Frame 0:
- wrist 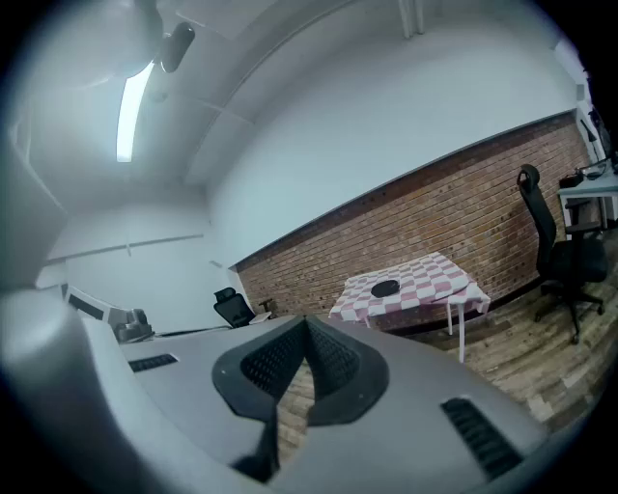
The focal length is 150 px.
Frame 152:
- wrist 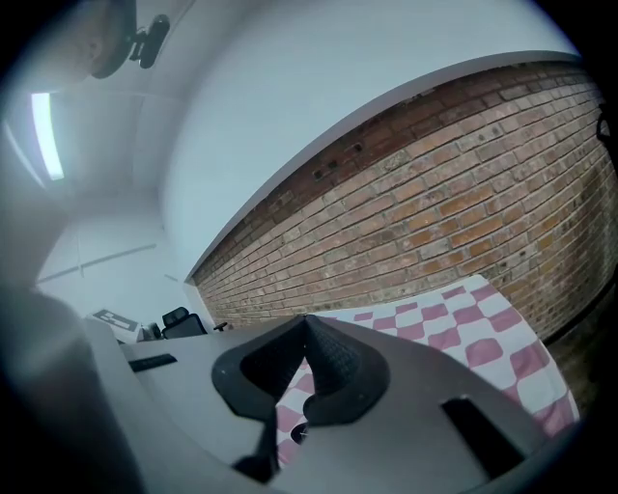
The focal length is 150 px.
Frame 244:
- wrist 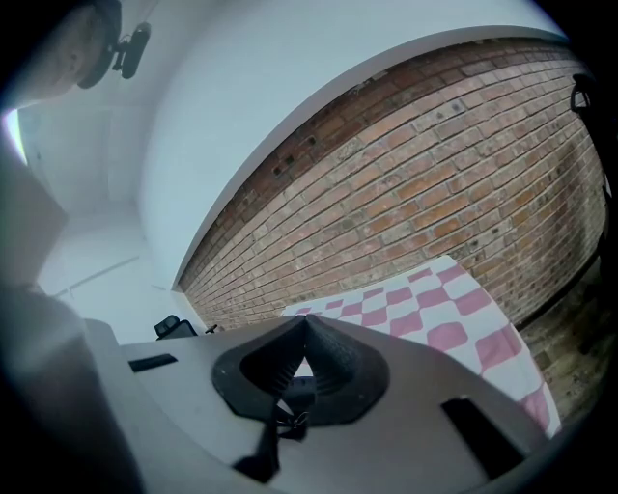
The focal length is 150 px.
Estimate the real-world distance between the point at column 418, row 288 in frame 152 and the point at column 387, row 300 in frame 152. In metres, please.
0.135
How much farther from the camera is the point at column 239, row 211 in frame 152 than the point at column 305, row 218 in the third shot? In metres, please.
0.097
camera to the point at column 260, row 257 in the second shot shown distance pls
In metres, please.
0.880
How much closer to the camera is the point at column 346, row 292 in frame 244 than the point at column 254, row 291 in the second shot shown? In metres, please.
0.373
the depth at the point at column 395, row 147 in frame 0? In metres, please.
0.920
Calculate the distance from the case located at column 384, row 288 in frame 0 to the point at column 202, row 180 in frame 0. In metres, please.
3.273
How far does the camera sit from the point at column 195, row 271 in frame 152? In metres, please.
1.635
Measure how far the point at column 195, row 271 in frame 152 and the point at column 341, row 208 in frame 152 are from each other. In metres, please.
2.018
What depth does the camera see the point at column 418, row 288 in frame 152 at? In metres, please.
0.484
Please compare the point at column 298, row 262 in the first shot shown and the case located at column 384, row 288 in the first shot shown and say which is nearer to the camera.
case located at column 384, row 288 in the first shot shown
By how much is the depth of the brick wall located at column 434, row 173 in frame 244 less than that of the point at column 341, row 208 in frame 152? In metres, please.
0.203
